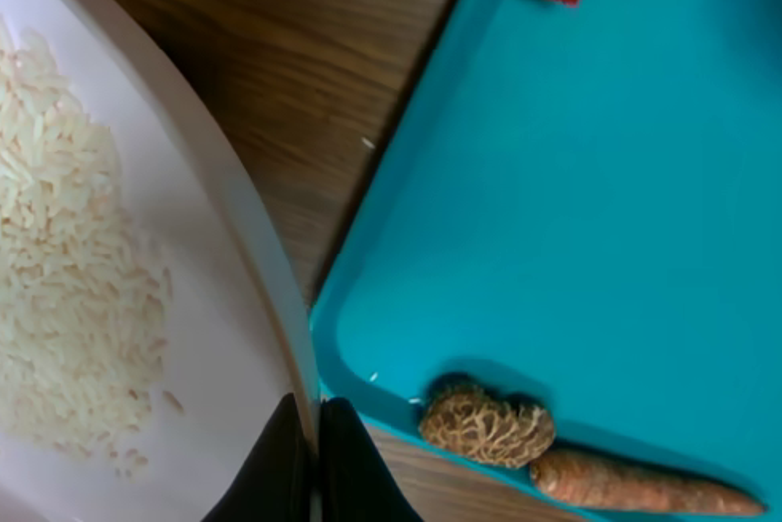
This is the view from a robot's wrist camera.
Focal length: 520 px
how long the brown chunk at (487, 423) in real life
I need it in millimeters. roughly 64 mm
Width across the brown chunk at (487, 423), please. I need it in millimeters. roughly 35 mm
